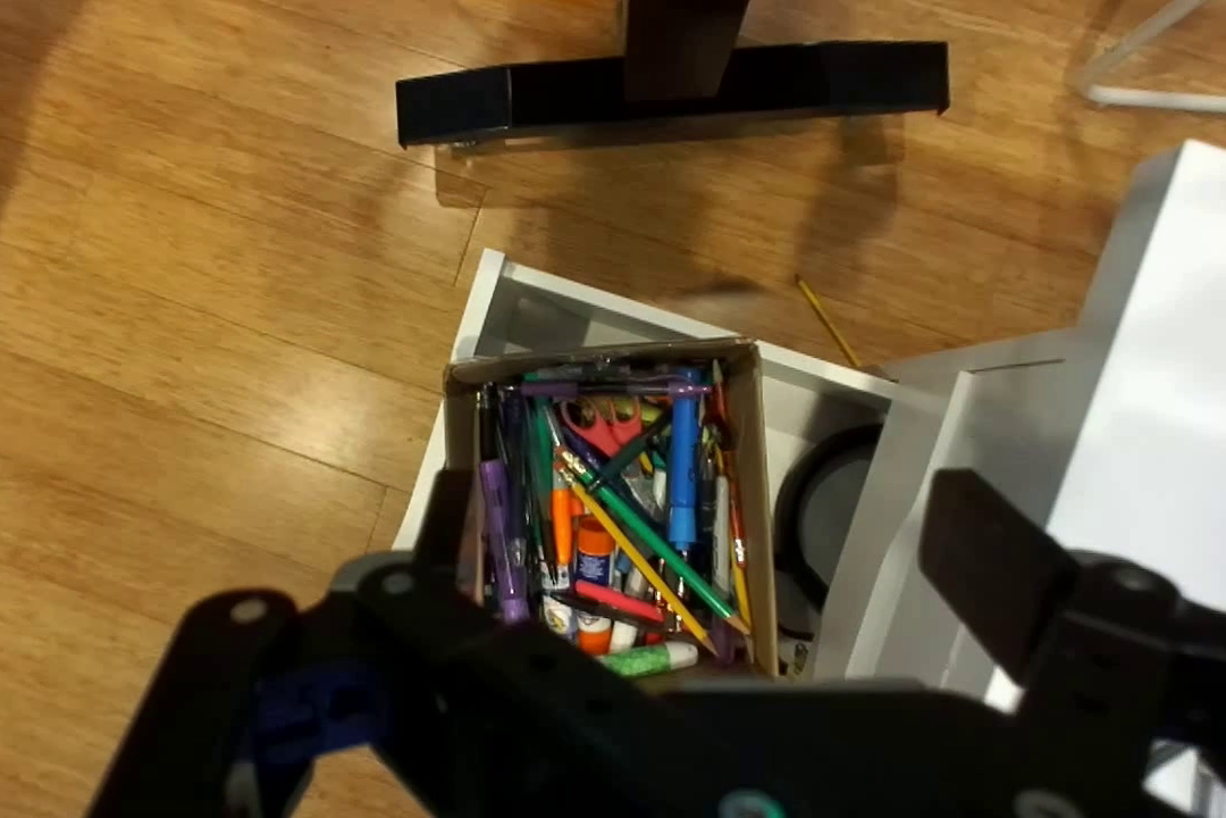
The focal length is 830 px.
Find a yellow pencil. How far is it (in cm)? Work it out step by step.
Location: (597, 509)
Endpoints: (574, 484), (717, 653)
Size in pixels = √((717 − 574)² + (653 − 484)²) = 221 px
True size ≈ 14.4 cm
Distance from the camera = focal length × true size ÷ size in pixels = 830 × 14.4 ÷ 221 = 54.1 cm
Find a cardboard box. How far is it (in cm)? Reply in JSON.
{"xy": [471, 373], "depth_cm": 54.0}
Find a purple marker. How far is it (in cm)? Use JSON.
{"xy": [490, 467], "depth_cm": 54.9}
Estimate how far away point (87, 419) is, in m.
1.12
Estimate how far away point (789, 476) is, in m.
0.71
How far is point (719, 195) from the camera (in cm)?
105.5
